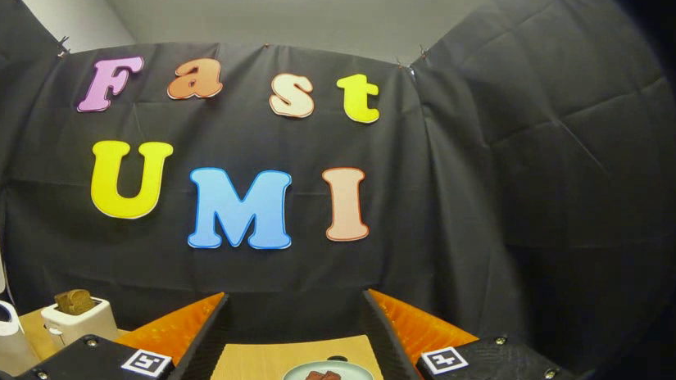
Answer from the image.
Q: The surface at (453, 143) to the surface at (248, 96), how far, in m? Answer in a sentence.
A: Going straight from the surface at (453, 143) to the surface at (248, 96) covers 0.87 m.
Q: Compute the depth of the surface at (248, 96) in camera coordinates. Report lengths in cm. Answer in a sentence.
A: The surface at (248, 96) lies at roughly 97 cm from the camera.
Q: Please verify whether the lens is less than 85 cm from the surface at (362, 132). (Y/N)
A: N
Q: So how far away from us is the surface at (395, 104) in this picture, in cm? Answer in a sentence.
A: Measured from the camera, the surface at (395, 104) is 116 cm away.
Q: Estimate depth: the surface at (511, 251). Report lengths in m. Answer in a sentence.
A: The surface at (511, 251) sits 0.69 m from the camera.
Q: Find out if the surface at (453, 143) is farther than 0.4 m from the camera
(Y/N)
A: Y
